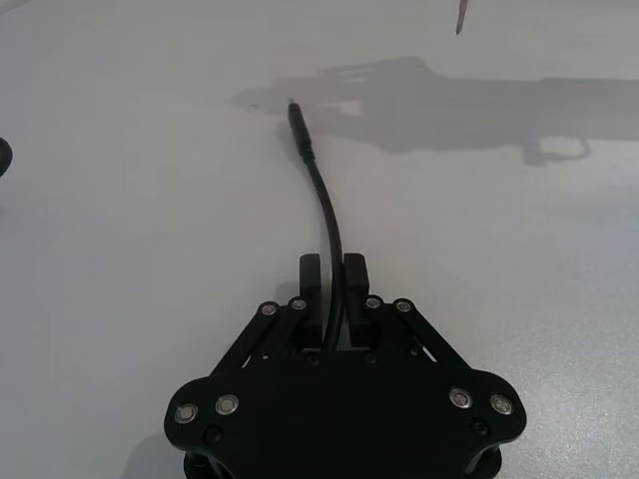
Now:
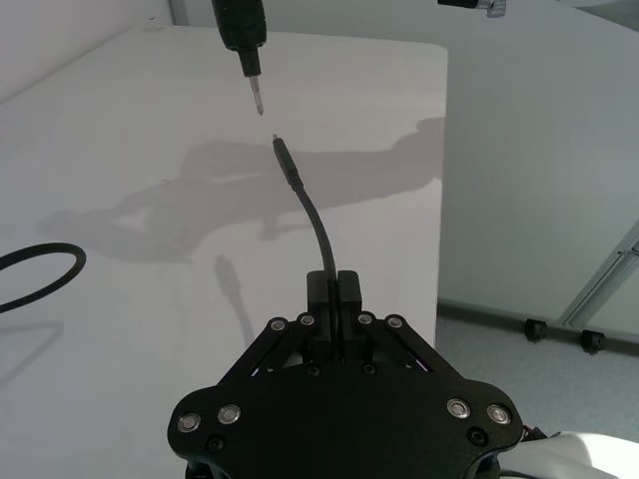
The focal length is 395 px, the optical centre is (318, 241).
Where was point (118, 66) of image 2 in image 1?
out of view
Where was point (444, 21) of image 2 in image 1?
out of view
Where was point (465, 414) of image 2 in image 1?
on the gripper
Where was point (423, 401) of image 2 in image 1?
on the gripper
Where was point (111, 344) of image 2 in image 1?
[168, 309]
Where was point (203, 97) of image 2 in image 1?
out of view
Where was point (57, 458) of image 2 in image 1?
out of view
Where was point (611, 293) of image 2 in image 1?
out of view
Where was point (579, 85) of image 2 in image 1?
out of view
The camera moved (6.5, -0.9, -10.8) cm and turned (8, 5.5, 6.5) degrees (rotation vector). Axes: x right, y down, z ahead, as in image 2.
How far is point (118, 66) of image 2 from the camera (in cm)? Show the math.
In image 1: out of view, so can't triangulate
Estimated depth ≈ 61.9 cm
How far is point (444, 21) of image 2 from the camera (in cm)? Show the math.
In image 1: out of view, so can't triangulate
Estimated depth ≈ 67.5 cm
